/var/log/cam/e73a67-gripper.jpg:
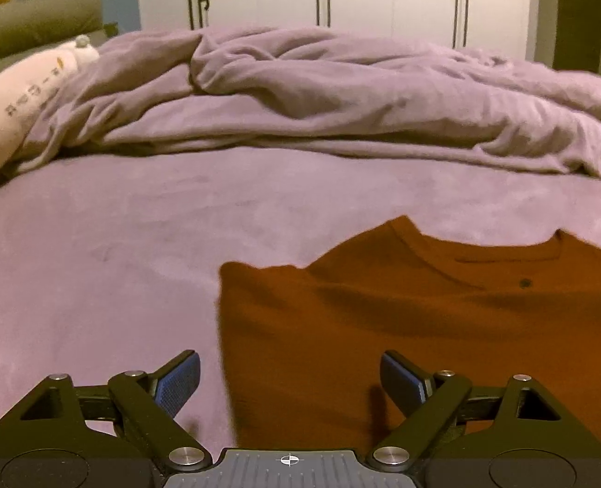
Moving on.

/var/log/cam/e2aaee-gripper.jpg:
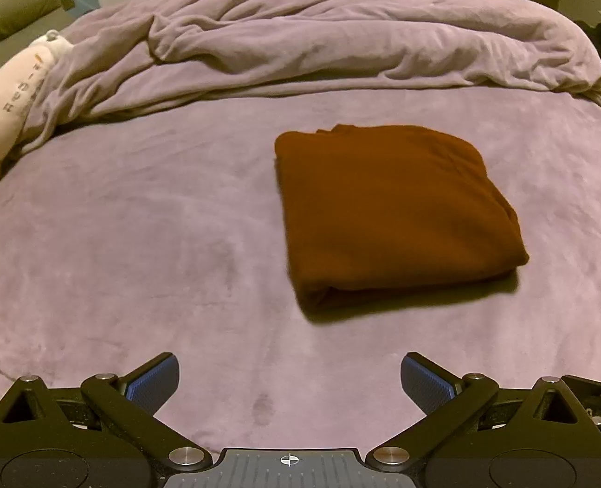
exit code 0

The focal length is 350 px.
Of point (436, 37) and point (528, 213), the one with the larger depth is point (436, 37).
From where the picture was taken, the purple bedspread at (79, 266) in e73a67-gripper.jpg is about 282 millimetres away.
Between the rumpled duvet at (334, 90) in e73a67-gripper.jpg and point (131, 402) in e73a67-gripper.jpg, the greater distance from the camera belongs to the rumpled duvet at (334, 90) in e73a67-gripper.jpg.
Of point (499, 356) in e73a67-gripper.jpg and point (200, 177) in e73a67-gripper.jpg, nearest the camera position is point (499, 356) in e73a67-gripper.jpg.
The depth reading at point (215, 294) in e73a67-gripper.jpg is 254 millimetres.
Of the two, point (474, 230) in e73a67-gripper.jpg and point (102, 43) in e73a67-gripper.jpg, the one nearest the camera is point (474, 230) in e73a67-gripper.jpg.
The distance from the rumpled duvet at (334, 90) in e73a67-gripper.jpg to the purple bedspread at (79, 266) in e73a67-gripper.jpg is 402 millimetres.
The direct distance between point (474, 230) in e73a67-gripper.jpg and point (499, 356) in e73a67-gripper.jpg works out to 165 millimetres.
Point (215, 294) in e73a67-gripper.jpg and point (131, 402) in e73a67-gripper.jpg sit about 180 millimetres from each other.
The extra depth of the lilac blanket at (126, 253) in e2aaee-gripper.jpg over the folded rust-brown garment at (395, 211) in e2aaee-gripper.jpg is 71 millimetres.
